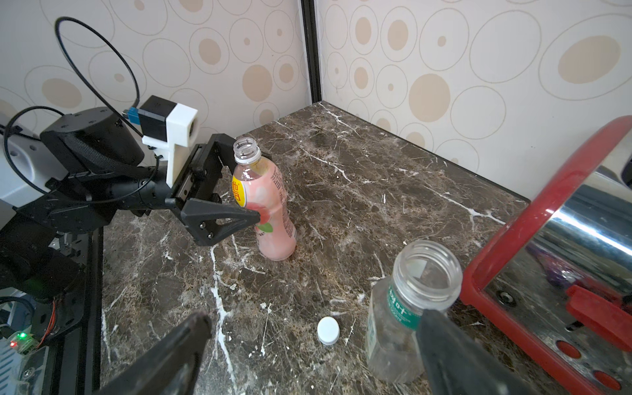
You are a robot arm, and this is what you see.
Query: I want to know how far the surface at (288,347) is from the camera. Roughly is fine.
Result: 30 cm.
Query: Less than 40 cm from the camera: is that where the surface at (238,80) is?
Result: No.
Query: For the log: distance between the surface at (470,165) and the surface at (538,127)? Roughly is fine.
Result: 14 cm.
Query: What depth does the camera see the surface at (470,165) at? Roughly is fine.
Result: 52 cm.
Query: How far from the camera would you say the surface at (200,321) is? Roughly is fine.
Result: 9 cm.
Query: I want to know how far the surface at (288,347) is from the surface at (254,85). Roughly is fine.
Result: 70 cm.
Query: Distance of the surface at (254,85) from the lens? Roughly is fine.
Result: 73 cm.
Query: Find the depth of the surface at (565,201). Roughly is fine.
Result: 19 cm.
